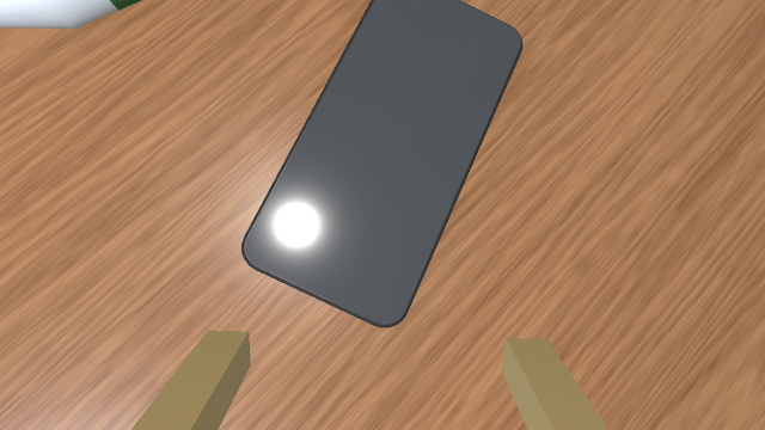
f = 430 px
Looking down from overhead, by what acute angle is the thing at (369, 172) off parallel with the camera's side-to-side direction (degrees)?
about 65°
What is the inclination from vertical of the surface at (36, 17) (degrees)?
about 4°
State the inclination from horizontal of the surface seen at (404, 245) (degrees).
about 0°
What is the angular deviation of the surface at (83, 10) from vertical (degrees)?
about 8°
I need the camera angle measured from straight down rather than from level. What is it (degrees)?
about 11°
